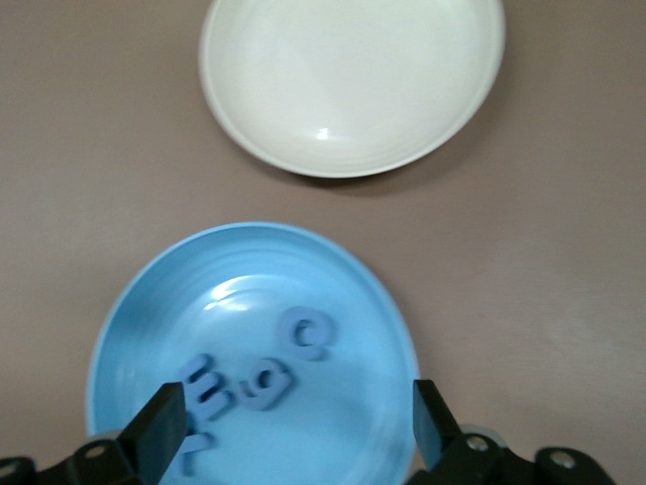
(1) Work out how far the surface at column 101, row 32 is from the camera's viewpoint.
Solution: 32.1 cm
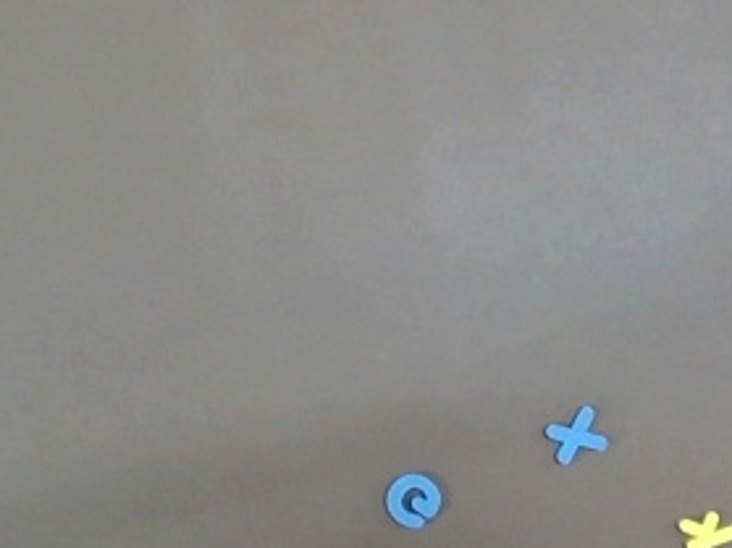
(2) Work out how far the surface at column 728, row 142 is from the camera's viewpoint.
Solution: 59.7 cm
